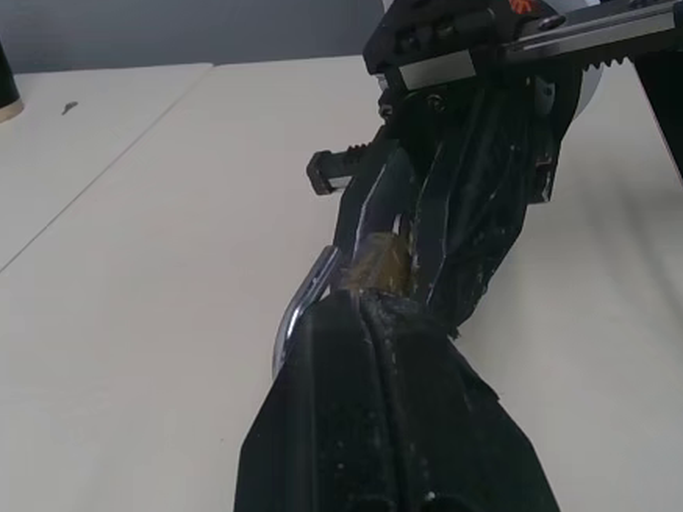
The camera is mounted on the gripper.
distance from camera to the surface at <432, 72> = 6 inches
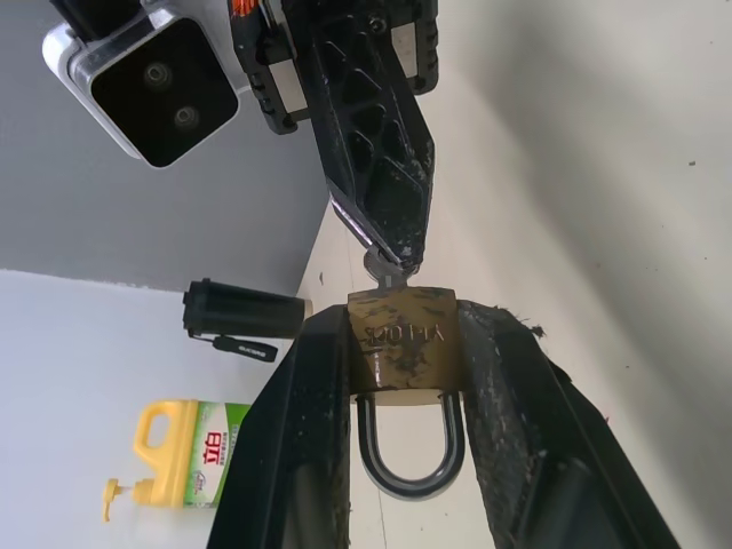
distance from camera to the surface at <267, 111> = 6 inches
